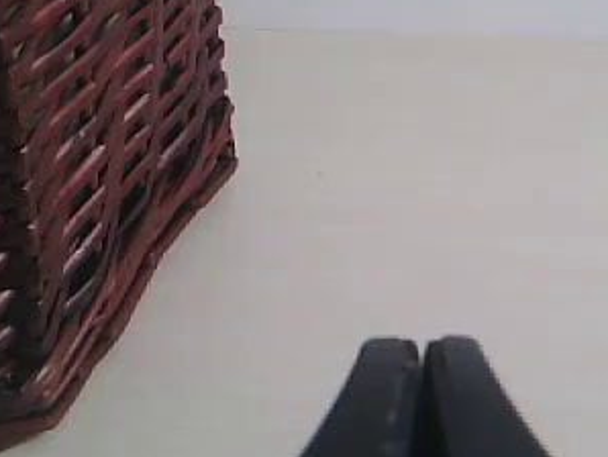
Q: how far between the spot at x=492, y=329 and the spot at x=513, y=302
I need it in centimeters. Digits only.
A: 2.1
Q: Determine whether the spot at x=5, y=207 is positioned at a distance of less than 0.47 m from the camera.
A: Yes
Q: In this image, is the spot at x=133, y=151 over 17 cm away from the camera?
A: Yes
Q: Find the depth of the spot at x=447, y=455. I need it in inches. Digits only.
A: 3.6
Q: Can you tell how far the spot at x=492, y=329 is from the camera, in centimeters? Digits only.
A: 41.4
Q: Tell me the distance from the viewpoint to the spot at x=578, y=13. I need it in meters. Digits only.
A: 0.664
